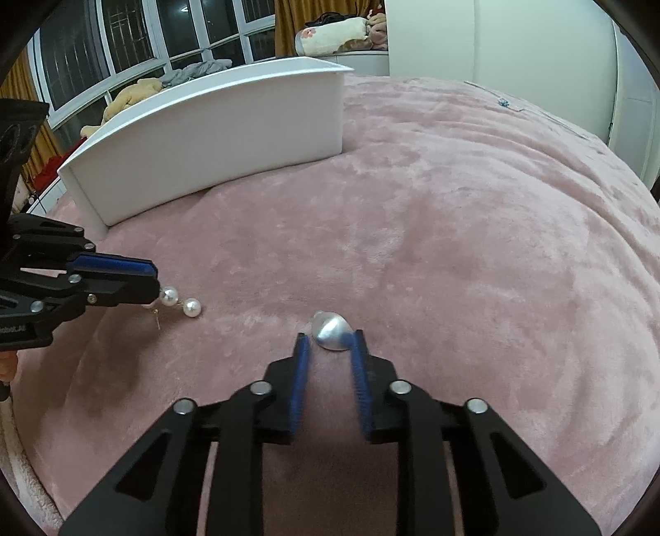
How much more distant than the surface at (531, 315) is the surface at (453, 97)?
The surface at (453, 97) is farther by 220 mm.
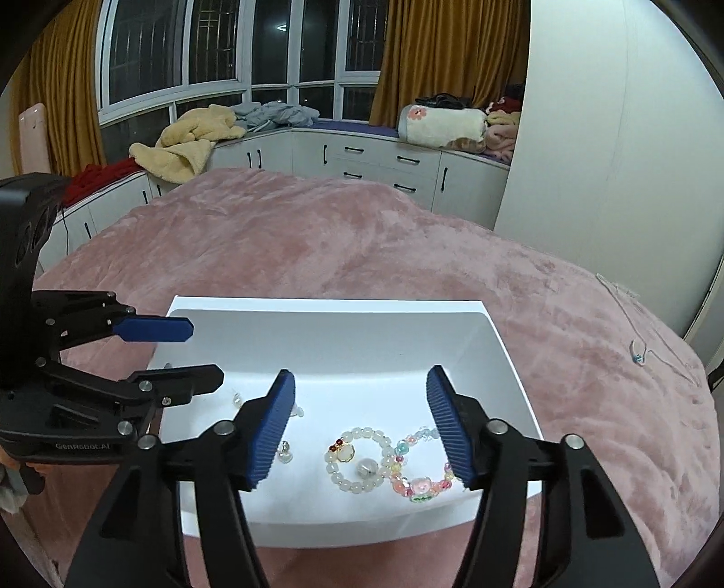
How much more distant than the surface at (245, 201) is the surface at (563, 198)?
The surface at (563, 198) is farther by 190 mm.
